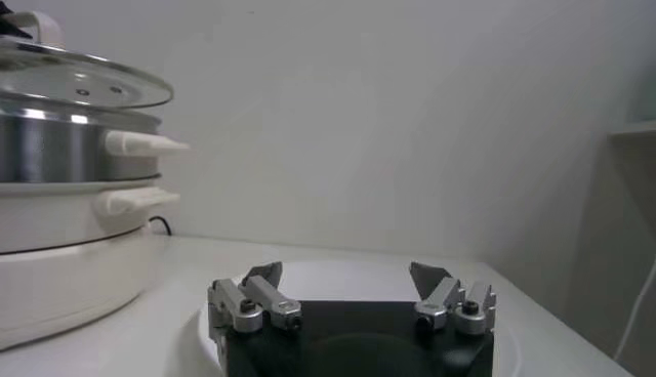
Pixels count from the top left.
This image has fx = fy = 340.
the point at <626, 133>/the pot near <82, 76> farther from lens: point at <626, 133>
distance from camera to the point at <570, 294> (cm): 72
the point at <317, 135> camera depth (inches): 27
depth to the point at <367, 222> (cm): 71
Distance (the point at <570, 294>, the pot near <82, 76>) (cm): 92
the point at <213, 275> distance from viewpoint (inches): 20
